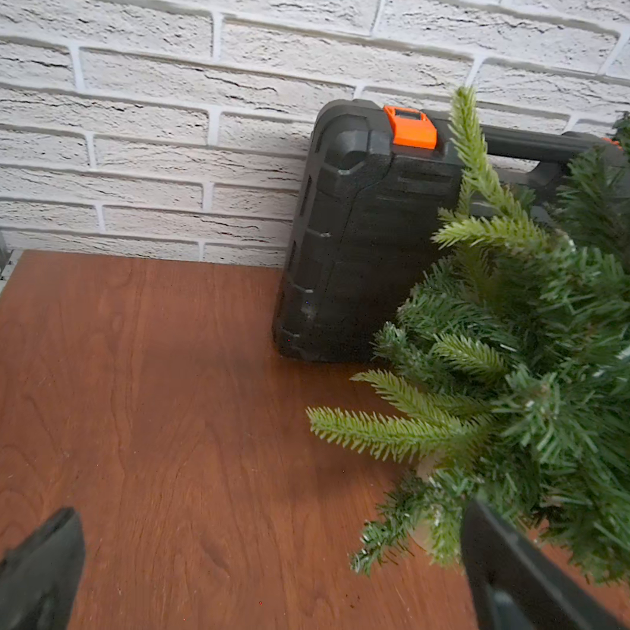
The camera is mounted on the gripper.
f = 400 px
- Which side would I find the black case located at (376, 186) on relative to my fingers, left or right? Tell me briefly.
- Going by the photo, right.
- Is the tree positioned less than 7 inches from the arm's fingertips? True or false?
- false
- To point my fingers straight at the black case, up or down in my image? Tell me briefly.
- Shift up, then it points at the black case.
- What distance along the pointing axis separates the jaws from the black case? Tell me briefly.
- Looks like 10.4 inches.
